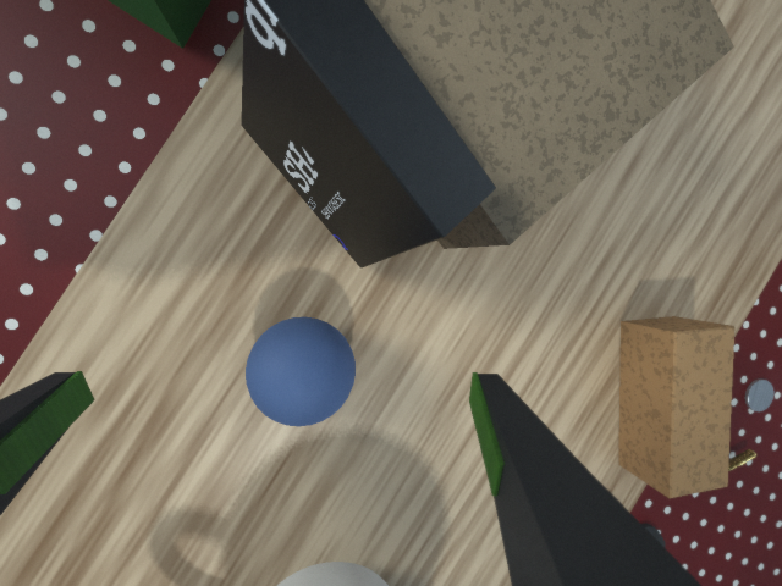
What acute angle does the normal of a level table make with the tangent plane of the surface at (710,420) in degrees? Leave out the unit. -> 90
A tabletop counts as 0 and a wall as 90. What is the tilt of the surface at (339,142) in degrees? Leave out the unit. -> 78
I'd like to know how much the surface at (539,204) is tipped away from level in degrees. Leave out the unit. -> 0
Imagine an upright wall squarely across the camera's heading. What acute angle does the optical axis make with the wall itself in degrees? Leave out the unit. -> 13
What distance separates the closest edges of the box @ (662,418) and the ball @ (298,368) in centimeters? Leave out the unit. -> 14.7
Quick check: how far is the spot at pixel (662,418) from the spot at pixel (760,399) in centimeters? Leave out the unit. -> 10.2
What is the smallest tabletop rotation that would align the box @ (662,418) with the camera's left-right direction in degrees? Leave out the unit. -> 87
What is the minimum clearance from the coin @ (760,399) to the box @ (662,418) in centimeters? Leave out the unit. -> 5.4
